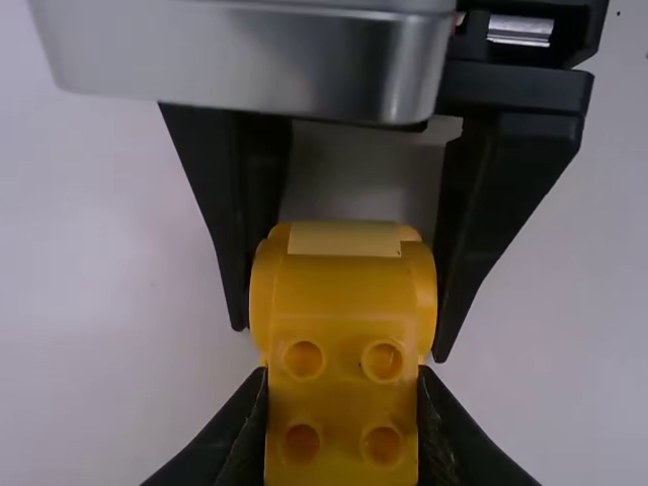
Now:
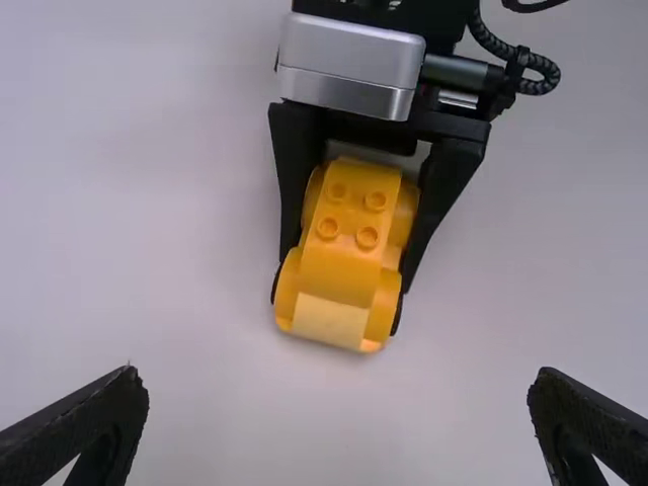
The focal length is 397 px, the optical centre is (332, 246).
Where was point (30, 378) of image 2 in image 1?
out of view
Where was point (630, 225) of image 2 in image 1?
out of view
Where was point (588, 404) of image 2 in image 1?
on the gripper
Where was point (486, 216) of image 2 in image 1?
[542, 311]
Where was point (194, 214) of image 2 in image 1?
[76, 362]
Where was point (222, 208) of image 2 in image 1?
[117, 347]
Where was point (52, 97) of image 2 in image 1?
out of view
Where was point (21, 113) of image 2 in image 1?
out of view
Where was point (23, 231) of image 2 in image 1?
out of view
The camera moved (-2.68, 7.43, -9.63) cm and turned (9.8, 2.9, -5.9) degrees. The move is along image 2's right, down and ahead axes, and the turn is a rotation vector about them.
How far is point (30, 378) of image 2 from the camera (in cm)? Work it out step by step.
In image 1: out of view, so can't triangulate
Depth ≈ 18.8 cm
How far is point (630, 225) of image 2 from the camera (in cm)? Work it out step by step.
In image 1: out of view, so can't triangulate
Depth ≈ 24.2 cm
